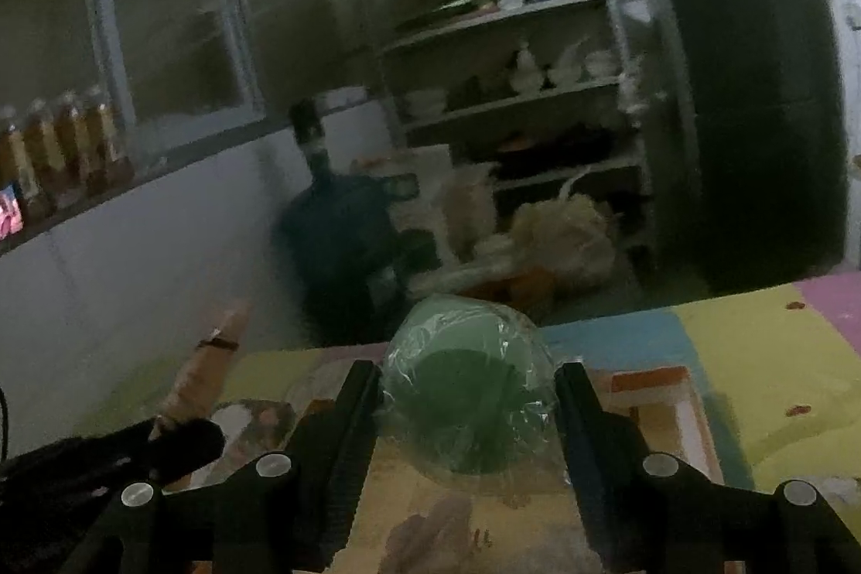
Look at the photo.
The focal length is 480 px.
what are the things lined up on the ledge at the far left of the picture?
a row of bottles
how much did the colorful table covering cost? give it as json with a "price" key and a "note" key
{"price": null, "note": "can't tell the cost from a photo"}
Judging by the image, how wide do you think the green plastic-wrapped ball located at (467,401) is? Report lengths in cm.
4.0 cm
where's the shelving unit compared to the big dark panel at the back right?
the shelving unit is next to the dark panel, just to its left.
